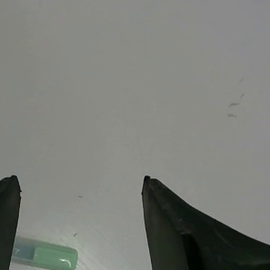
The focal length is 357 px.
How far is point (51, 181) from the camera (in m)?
0.375
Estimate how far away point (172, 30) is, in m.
0.477
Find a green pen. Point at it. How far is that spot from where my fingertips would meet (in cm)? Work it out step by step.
Where the fingertips would meet: pixel (79, 186), depth ~ 14.9 cm
Green pen: pixel (45, 255), depth ~ 34.4 cm
Forward = object depth - fingertip depth = 34.4 - 14.9 = 19.5 cm
Right of the fingertips ~ -4.2 cm
Down from the fingertips ~ 9.2 cm
Total distance = sqrt(forward**2 + right**2 + down**2) = sqrt(19.5**2 + (-4.2)**2 + 9.2**2) = 22.0 cm
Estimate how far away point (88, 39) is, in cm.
43.1
